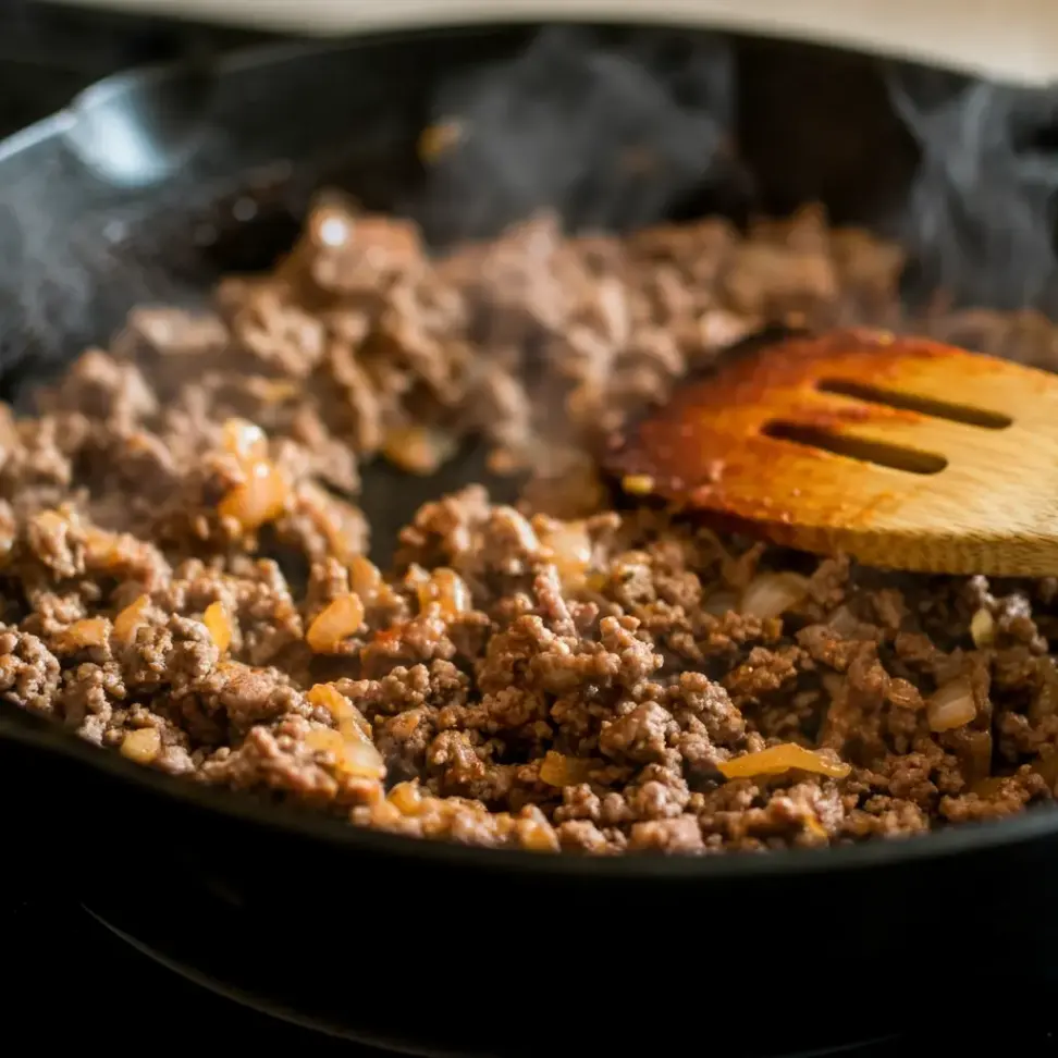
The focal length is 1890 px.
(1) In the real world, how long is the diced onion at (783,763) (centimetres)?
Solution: 2 cm
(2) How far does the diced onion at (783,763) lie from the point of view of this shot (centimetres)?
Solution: 32 cm
